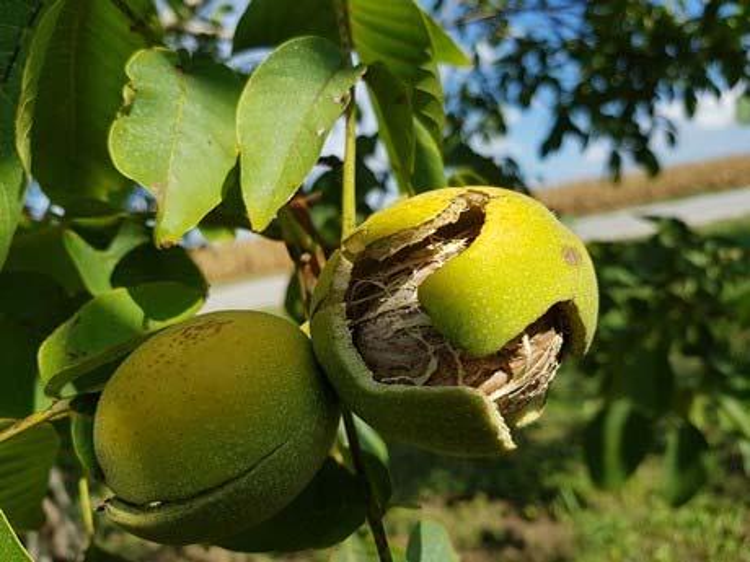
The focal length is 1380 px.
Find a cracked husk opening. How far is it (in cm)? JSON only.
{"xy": [414, 333], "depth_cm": 24.7}
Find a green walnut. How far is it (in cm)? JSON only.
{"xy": [455, 318], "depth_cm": 23.5}
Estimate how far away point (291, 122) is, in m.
0.265
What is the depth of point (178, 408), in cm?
23.9
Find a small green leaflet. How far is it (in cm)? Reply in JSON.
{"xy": [176, 136], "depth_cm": 26.8}
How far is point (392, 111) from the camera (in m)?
0.299
